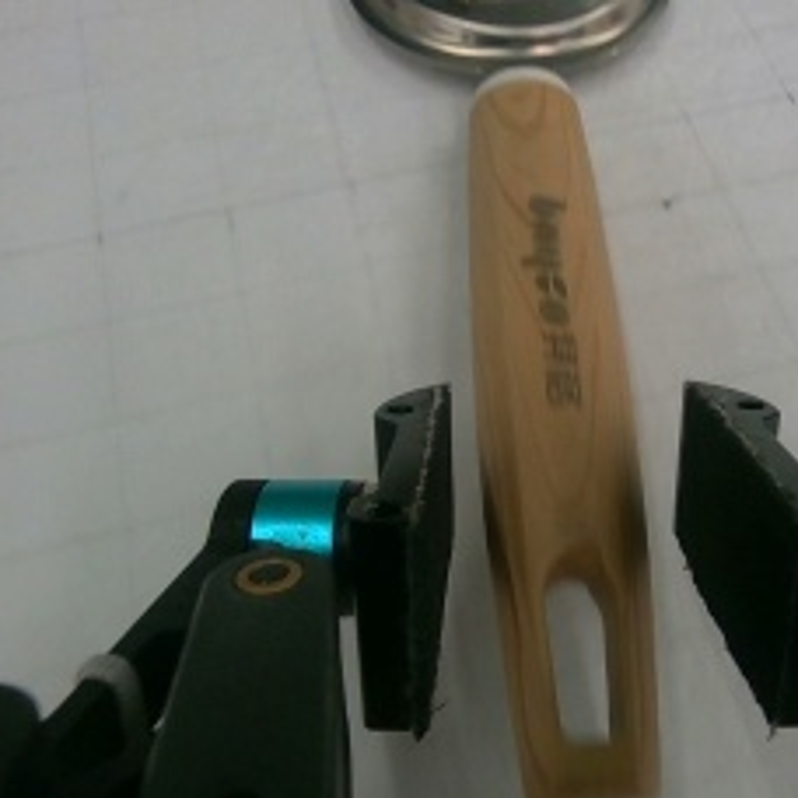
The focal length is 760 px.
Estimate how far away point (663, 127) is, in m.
0.157
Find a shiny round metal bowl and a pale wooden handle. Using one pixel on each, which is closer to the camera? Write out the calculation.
Shiny round metal bowl: at (477, 36), depth: about 16.4 cm
Pale wooden handle: at (558, 460), depth: about 8.8 cm
Compare the depths: 8.8 < 16.4
Answer: pale wooden handle
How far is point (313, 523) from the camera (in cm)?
7.5
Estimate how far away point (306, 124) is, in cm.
15.5
